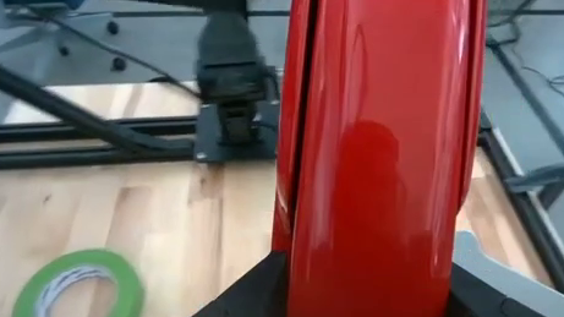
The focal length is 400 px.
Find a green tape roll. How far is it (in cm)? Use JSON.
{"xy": [87, 263], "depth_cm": 43.3}
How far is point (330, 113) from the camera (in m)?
0.072
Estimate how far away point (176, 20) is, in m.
2.368
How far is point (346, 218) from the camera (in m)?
0.072
